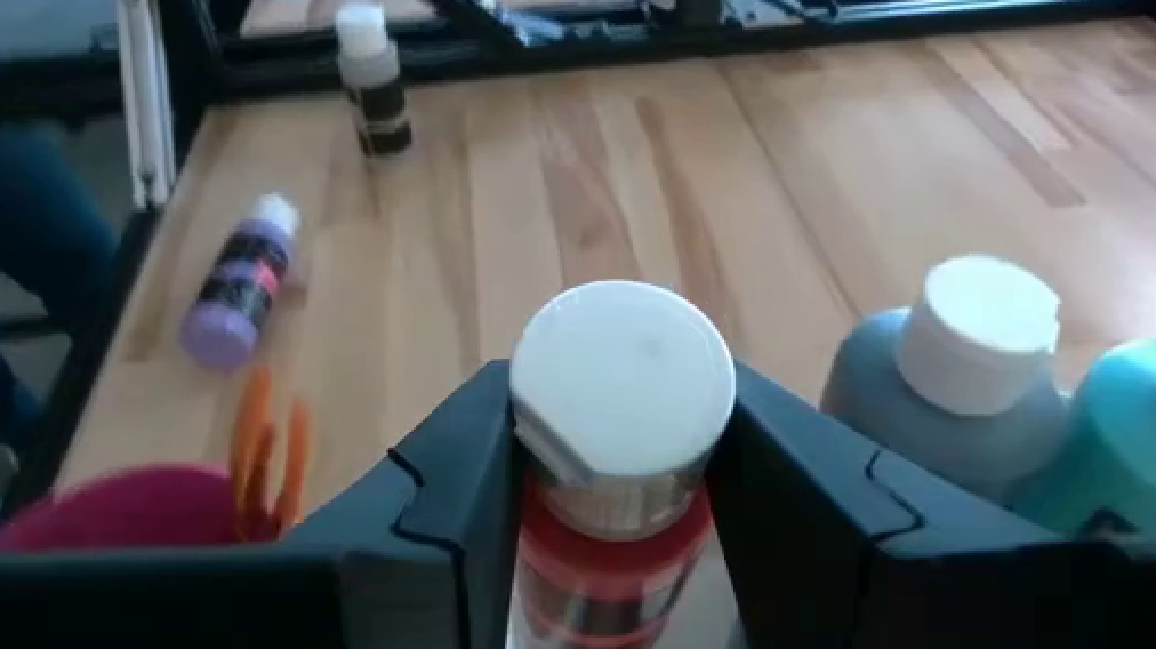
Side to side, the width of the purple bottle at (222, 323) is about 3.0 cm.
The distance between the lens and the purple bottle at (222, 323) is 34.1 cm.
